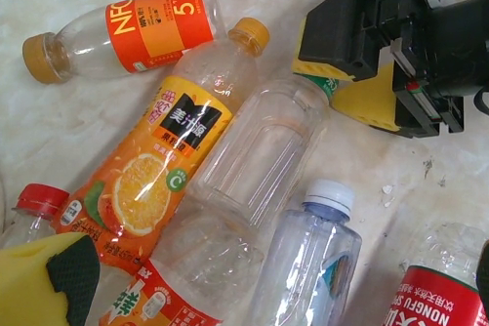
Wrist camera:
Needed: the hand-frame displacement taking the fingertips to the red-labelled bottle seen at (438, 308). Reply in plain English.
Travel 8 centimetres right, 11 centimetres down and 7 centimetres forward.

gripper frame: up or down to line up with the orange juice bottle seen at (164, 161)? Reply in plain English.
In the tool frame, the vertical direction toward the orange juice bottle seen at (164, 161) is down.

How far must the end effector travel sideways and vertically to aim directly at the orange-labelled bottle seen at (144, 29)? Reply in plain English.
That's 11 centimetres left and 0 centimetres up.

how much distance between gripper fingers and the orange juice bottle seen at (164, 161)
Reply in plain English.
17 centimetres, roughly.

